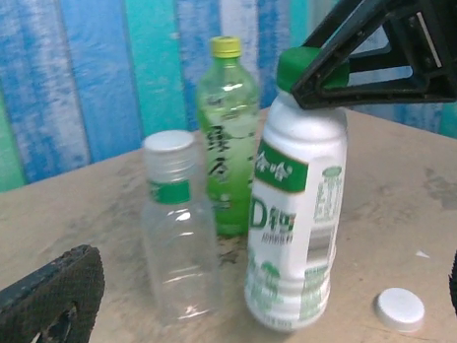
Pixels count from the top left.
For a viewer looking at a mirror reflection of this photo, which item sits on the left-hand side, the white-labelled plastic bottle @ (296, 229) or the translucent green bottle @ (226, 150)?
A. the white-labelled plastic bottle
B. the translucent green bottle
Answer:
A. the white-labelled plastic bottle
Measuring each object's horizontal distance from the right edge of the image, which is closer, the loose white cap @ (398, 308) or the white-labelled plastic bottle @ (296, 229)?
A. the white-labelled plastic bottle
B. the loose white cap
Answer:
B. the loose white cap
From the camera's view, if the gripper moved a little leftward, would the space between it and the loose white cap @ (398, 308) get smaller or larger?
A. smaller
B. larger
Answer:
B. larger
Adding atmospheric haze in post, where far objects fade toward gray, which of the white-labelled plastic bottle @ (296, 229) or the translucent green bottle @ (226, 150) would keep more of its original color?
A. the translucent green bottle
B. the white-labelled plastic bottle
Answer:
B. the white-labelled plastic bottle
